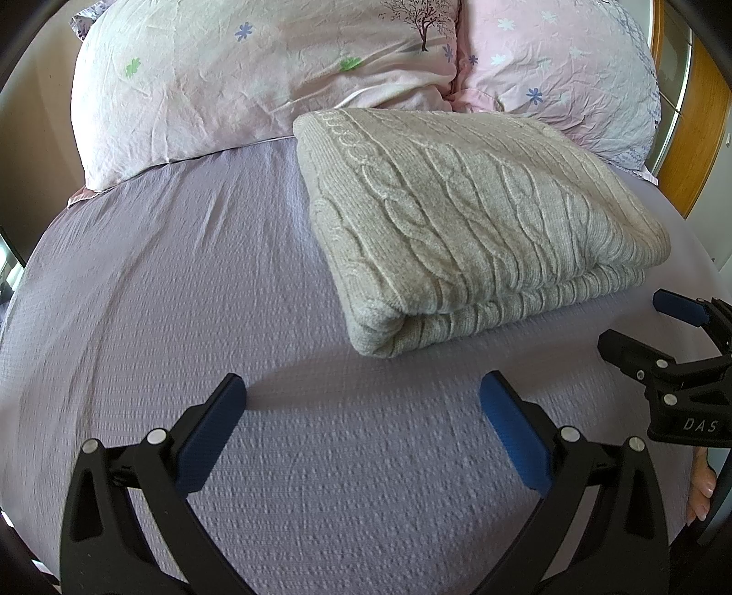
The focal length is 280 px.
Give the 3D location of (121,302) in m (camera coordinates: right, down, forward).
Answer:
(-0.166, 0.002, 0.140)

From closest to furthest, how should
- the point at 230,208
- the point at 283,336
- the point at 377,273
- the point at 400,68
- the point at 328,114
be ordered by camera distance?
the point at 377,273 → the point at 283,336 → the point at 328,114 → the point at 230,208 → the point at 400,68

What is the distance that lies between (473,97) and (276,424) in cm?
38.7

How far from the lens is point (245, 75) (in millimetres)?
194

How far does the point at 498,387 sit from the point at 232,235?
180 millimetres

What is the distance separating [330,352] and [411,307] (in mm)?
52

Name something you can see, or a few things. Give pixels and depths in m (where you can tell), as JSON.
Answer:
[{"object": "beige cable-knit sweater", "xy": [476, 224]}, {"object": "lilac bedsheet", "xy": [192, 293], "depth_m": 0.146}]

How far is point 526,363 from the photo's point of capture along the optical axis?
12.2 cm

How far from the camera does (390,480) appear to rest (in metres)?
0.09

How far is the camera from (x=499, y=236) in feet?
0.35

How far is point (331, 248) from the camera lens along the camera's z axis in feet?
0.38

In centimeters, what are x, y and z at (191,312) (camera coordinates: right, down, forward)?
(-9.7, 0.7, 13.8)

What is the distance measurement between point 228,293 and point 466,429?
140 mm

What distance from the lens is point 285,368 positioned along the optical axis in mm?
122

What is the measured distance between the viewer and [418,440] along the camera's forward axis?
4.10 inches

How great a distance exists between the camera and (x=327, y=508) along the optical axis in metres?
0.09

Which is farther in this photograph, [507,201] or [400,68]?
[400,68]

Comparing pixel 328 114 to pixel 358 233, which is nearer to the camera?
pixel 358 233
